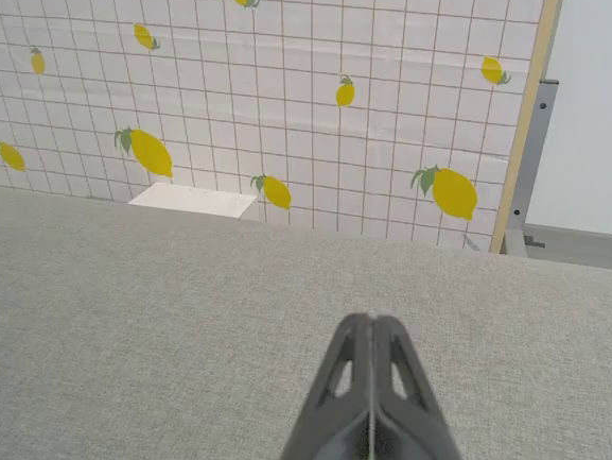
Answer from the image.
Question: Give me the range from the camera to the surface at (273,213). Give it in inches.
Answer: The camera is 41.2 inches from the surface at (273,213).

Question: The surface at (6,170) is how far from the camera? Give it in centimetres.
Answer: Roughly 122.1 centimetres.

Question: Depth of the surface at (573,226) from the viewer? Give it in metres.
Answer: 1.059 metres or so.

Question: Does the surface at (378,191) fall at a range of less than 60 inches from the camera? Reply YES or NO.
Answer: YES

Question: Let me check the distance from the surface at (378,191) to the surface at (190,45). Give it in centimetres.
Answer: Around 41.1 centimetres, point to point.

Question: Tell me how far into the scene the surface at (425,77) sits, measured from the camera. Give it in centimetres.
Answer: Depth: 85.1 centimetres.

